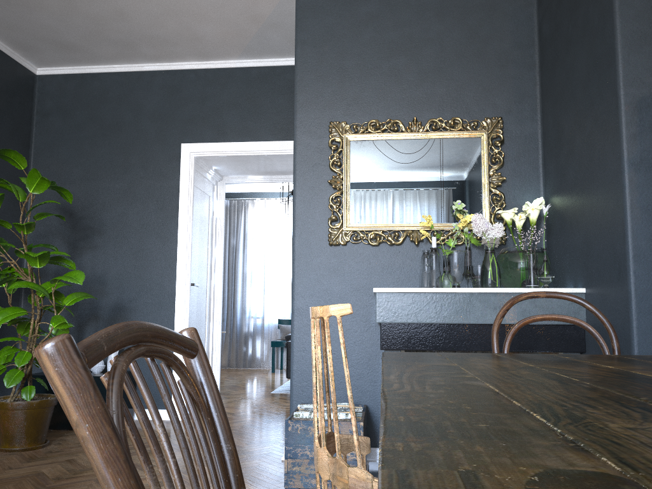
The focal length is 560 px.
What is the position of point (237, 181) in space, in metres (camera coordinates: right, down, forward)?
(-0.90, -0.73, 5.69)

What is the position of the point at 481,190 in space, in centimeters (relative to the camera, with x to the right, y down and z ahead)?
(92, -38, 335)

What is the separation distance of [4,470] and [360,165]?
2.61 metres

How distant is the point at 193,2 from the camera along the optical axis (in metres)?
3.94

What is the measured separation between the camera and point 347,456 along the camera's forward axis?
2.70 m

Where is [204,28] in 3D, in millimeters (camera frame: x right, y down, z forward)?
(-920, -1709, 4284)

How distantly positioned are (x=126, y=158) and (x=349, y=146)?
7.60 ft

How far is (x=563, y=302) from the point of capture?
267 centimetres

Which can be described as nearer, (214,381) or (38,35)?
(214,381)

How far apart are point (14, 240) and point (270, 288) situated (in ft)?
15.8

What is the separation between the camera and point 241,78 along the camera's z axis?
482 cm

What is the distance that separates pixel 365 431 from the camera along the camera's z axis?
3.09 meters

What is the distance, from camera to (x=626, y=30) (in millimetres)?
2287

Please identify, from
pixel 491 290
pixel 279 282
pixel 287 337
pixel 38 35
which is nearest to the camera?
pixel 491 290

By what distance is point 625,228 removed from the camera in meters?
2.22

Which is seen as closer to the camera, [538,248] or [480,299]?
[480,299]

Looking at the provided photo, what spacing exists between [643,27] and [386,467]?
2.51 metres

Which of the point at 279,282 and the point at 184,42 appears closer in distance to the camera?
the point at 184,42

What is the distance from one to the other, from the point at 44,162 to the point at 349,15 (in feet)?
9.85

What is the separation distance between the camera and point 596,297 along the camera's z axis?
99.0 inches

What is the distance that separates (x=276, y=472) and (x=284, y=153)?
8.59ft

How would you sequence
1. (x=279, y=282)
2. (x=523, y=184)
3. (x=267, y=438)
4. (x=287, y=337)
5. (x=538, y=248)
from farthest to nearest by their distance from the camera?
(x=279, y=282) → (x=287, y=337) → (x=267, y=438) → (x=523, y=184) → (x=538, y=248)

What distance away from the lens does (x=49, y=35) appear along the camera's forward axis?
4419mm
